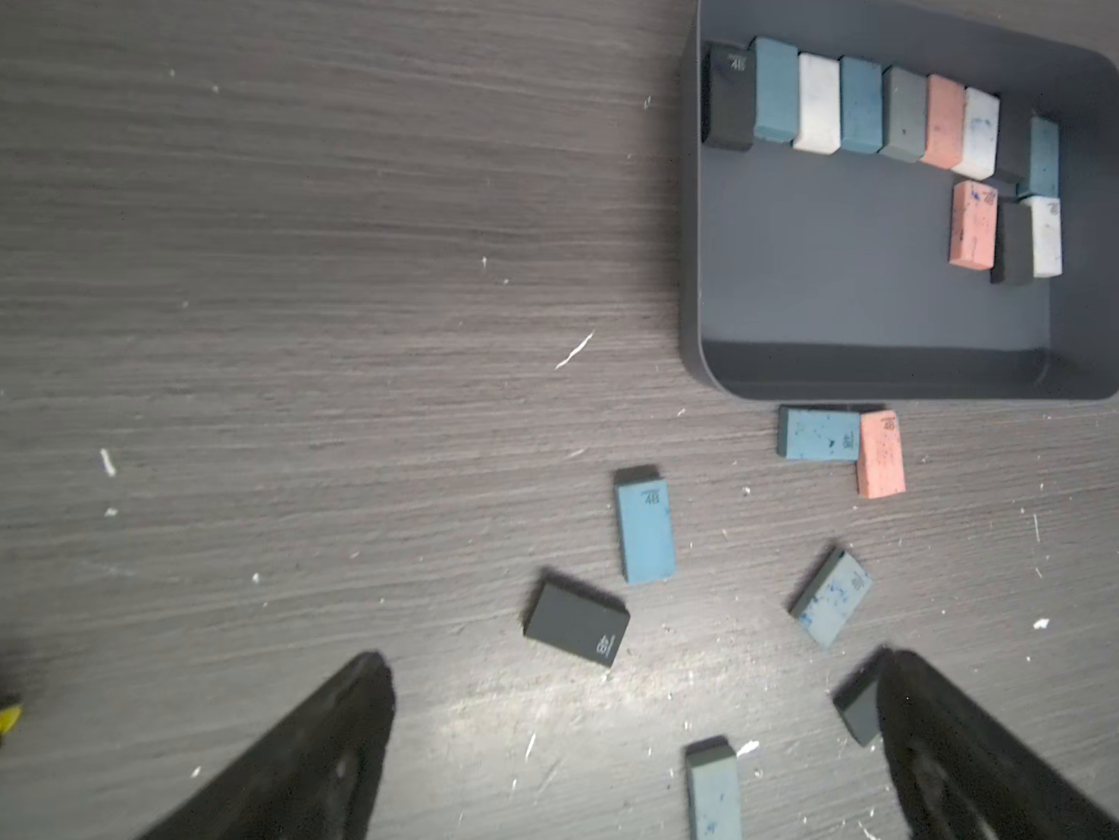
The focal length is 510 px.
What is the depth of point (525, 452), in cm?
23.9
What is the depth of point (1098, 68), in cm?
29.2
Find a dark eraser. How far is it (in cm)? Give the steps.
Pixel: (579, 624)
Endpoints: (534, 607), (622, 641)
Size in pixels = sqrt((622 - 534)**2 + (641 - 607)**2) = 94 px
Actual size ~ 4.4 cm
Depth = focal length * actual size / size in pixels = 510 * 4.4 / 94 = 23.9 cm
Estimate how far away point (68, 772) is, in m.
0.191
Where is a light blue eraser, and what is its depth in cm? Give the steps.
Pixel: (837, 589)
Endpoints: (808, 632), (857, 562)
Size in pixels = sqrt((857 - 808)**2 + (632 - 562)**2) = 85 px
Actual size ~ 4.4 cm
Depth = focal length * actual size / size in pixels = 510 * 4.4 / 85 = 26.4 cm
